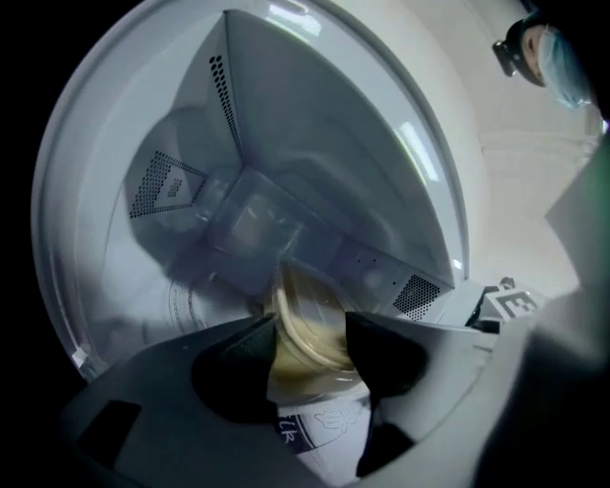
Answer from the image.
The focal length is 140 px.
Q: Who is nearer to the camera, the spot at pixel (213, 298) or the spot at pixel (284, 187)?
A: the spot at pixel (213, 298)
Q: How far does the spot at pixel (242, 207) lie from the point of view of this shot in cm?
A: 27.7 cm
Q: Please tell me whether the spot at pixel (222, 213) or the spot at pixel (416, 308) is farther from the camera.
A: the spot at pixel (222, 213)
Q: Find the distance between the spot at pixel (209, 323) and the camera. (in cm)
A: 11.3 cm
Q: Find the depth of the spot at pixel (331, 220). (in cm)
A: 31.6 cm
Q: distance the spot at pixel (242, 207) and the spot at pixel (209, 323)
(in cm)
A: 22.7 cm
